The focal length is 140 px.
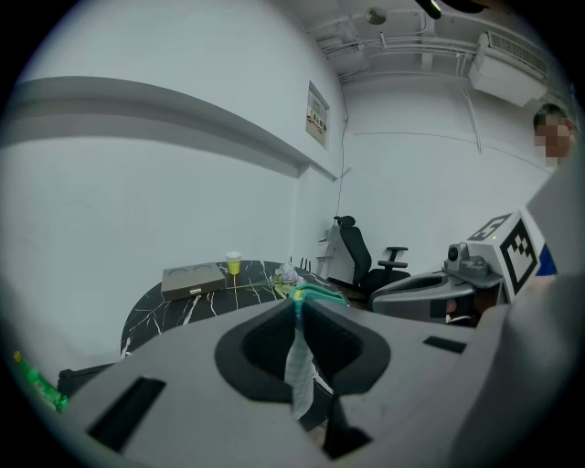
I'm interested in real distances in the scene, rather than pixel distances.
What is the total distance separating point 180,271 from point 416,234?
2.060 metres

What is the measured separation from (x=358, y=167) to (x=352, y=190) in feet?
1.018

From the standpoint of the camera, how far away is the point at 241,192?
793 millimetres

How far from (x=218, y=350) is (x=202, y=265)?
0.678m

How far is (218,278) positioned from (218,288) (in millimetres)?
40

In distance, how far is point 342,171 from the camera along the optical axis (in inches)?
67.50

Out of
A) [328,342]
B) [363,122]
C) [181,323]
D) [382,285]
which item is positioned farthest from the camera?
[363,122]

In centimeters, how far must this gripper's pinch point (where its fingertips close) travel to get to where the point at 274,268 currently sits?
67.3

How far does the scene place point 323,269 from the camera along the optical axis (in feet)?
6.236

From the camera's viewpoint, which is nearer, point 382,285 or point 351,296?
point 382,285

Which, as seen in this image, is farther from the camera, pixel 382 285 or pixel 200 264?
pixel 382 285

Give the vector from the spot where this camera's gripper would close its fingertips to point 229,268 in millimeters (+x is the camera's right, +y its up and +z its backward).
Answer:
(-327, -122, -510)

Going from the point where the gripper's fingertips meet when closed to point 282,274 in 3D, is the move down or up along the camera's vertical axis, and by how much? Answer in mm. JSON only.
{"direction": "down", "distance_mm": 118}

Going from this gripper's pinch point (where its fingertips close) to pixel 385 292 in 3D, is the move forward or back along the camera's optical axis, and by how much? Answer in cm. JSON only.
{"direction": "forward", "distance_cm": 2.0}

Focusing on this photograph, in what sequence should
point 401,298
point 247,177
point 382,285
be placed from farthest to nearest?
point 382,285 → point 247,177 → point 401,298

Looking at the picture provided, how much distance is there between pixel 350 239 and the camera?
4.647 ft

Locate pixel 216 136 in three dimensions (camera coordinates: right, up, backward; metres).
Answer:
(-0.415, 0.500, -0.577)

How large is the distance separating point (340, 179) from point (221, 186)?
4.953 feet

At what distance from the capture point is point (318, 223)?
1.559m

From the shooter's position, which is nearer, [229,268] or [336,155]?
[229,268]

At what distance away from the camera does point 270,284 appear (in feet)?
1.922

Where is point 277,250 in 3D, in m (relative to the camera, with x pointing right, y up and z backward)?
(-0.160, -0.163, -1.187)

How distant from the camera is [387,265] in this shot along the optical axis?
3.321 ft

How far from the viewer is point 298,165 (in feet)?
3.985

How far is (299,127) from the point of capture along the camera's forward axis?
0.875 meters

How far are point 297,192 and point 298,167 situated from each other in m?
0.234

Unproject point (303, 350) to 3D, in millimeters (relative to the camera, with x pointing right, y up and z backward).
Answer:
(7, -115, -109)
